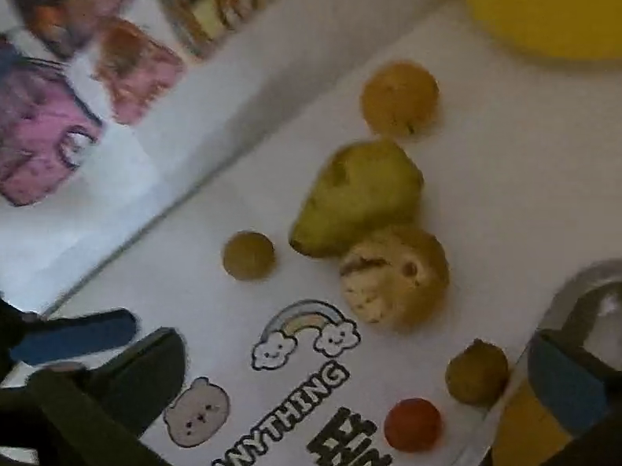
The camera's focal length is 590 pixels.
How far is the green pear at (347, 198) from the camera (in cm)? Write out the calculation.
True size ≈ 6.9 cm
Edge pixels: (294, 224), (416, 166)
Size in the image = √((416 - 294)² + (224 - 166)²) = 135 px
Depth = focal length · true size / size in the image = 590 · 6.9 / 135 = 30.2 cm
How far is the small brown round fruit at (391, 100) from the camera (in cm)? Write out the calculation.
True size ≈ 4.7 cm
Edge pixels: (361, 100), (439, 100)
Size in the image = 439 - 361 = 78 px
Depth = focal length · true size / size in the image = 590 · 4.7 / 78 = 35.6 cm
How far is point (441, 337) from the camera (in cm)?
28.0
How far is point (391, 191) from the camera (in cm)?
29.1
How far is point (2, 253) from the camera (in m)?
0.304
